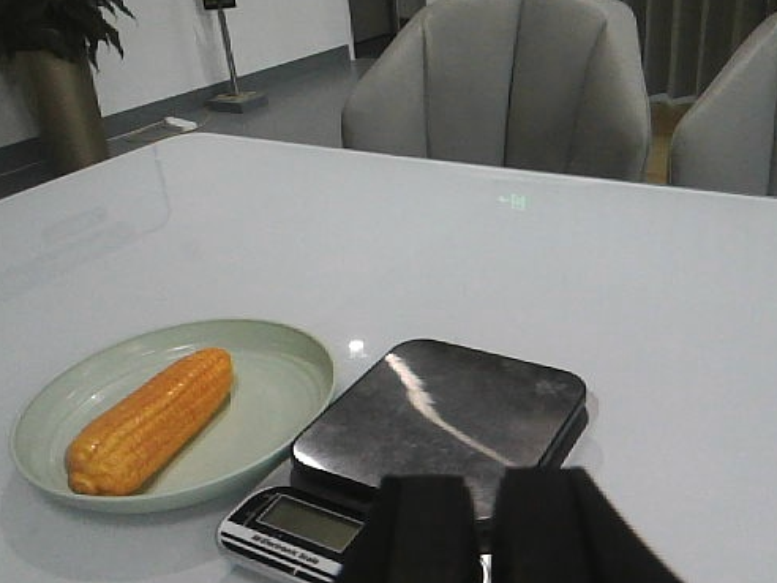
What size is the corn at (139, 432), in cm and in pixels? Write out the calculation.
Physical size ≈ 12.9 cm
Opposite edges: (75, 490), (228, 354)
Apparent size = sqrt((228 - 75)^2 + (490 - 354)^2) = 205 px
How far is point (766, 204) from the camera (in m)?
0.82
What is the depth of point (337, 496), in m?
0.42
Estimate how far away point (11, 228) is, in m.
0.86
